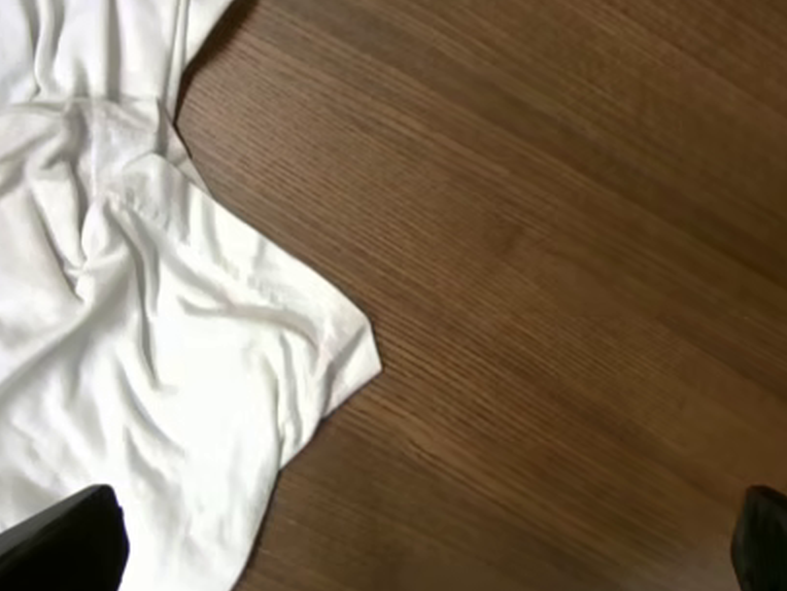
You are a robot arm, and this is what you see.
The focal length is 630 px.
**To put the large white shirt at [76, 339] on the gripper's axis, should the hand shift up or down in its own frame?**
For pointing at the large white shirt at [76, 339], the required vertical shift in gripper coordinates is down.

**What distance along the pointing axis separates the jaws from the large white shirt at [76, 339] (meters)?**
About 0.116 m, forward only.

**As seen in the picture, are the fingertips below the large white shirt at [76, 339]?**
Yes.

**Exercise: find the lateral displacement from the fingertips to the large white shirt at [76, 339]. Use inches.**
4.8 in to the left to line up with the large white shirt at [76, 339].

